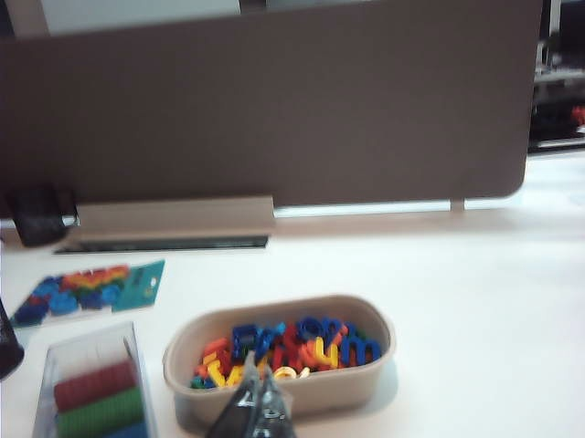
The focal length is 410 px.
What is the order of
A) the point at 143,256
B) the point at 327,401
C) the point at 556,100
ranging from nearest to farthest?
the point at 327,401, the point at 143,256, the point at 556,100

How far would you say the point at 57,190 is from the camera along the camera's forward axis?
2.573ft

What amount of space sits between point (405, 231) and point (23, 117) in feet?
2.293

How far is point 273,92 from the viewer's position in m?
0.681

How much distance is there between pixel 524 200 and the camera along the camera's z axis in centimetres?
75.6

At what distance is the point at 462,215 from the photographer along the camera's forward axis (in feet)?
2.325

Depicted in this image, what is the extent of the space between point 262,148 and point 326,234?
0.619ft

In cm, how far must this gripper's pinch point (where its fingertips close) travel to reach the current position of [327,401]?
25.3

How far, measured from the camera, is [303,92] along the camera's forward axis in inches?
26.62

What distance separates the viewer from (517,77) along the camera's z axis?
2.079 feet

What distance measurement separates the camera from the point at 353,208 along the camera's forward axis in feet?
2.574

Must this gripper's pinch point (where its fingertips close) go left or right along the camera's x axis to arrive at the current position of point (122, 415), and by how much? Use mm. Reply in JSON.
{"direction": "left", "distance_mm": 118}

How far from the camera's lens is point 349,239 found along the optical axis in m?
0.656

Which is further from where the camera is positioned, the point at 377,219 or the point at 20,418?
the point at 377,219

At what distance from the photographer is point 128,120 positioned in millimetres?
728

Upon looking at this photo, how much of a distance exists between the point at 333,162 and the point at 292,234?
5.63 inches

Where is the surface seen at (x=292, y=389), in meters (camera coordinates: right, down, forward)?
(-0.004, 0.127, 0.308)

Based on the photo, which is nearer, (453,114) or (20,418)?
(20,418)

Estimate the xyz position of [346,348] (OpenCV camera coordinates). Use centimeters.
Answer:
(4.2, 11.2, 35.5)

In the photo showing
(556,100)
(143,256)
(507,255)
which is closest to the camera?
(507,255)

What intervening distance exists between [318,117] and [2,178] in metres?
0.617

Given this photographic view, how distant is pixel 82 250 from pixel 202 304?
32.6cm

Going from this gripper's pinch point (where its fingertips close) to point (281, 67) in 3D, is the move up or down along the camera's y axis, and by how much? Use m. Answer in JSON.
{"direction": "up", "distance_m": 0.278}

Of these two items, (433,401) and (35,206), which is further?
(35,206)

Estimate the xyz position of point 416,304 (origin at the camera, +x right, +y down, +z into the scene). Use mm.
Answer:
(134, 98, 470)

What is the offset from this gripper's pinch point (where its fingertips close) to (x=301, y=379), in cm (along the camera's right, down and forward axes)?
(1.1, 8.1, 20.9)

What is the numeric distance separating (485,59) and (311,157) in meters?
0.305
